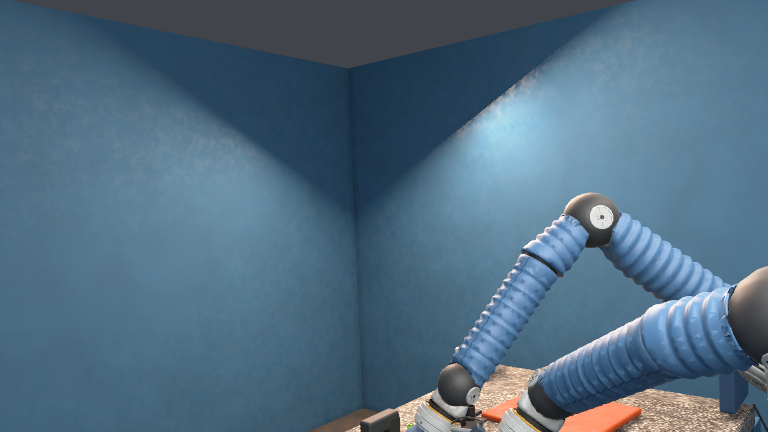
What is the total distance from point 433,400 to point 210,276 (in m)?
2.746

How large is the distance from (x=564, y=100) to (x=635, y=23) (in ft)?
1.779

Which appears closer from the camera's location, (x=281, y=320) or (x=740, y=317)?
(x=740, y=317)

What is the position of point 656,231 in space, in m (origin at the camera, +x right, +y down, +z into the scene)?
(1.451, 0.083, 3.239)

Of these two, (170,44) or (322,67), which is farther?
(322,67)

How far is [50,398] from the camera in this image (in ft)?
9.691

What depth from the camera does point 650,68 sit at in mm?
3220

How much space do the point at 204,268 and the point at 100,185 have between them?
2.545 feet

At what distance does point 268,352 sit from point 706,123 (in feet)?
9.486

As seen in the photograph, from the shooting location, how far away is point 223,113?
374.5 cm

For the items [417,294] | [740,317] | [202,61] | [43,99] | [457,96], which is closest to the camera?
[740,317]

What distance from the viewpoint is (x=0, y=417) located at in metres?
2.788

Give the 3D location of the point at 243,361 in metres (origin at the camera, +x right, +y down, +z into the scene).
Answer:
(-0.885, 0.916, 3.829)

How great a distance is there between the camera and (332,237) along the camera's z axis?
4.453 m

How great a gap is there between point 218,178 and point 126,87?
739mm

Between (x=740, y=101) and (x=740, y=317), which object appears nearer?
(x=740, y=317)

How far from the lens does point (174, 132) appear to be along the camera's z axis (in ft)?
11.441

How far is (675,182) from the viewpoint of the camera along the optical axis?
316.7 centimetres

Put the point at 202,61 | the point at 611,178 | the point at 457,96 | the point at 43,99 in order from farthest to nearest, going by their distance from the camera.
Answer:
the point at 457,96
the point at 202,61
the point at 611,178
the point at 43,99

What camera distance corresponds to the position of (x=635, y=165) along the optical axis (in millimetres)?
3292

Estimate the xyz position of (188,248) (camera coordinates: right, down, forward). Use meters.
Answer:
(-1.139, 0.189, 3.544)

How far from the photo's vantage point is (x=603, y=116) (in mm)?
3390

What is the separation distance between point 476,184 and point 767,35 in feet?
5.702
